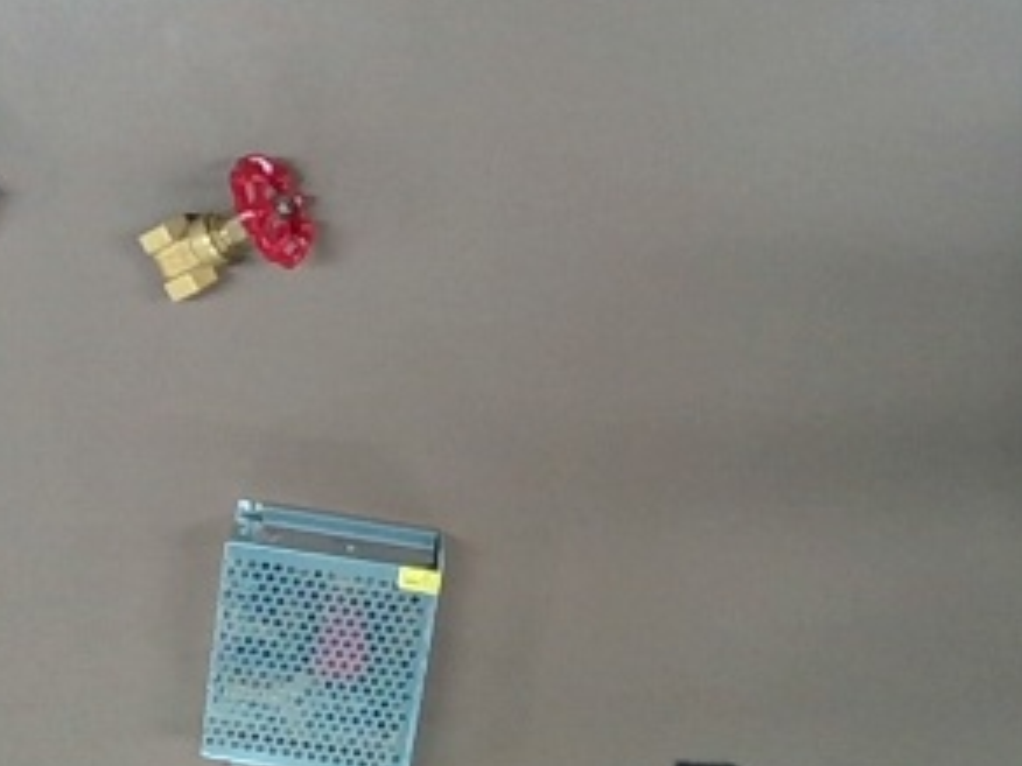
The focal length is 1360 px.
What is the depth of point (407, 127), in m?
0.609
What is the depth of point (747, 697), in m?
0.655
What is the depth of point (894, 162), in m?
0.600
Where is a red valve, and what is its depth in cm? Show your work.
Pixel: (267, 197)
Edge pixels: (246, 159), (303, 259)
Span in pixels = √((303 − 246)² + (259 − 159)²) = 115 px
True span ≈ 4.9 cm
Distance = focal length × true span ÷ span in pixels = 1360 × 4.9 ÷ 115 = 57.9 cm
